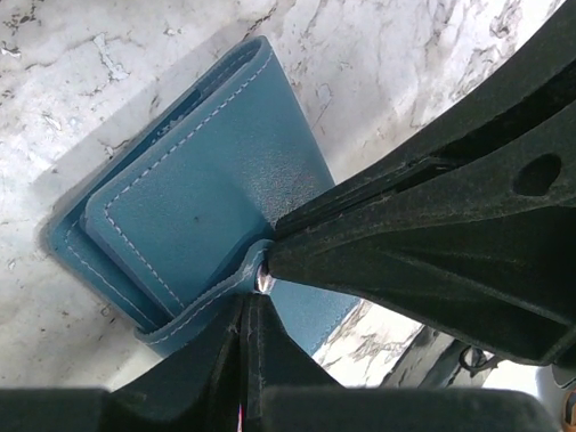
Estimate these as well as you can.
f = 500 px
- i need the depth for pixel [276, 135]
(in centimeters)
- 14.4 cm
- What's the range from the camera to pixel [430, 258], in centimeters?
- 12.5 cm
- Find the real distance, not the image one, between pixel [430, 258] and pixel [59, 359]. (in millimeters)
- 103 mm
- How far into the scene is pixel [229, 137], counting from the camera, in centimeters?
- 13.3 cm
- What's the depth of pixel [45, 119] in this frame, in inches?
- 4.5 in
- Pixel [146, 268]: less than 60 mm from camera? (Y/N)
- N
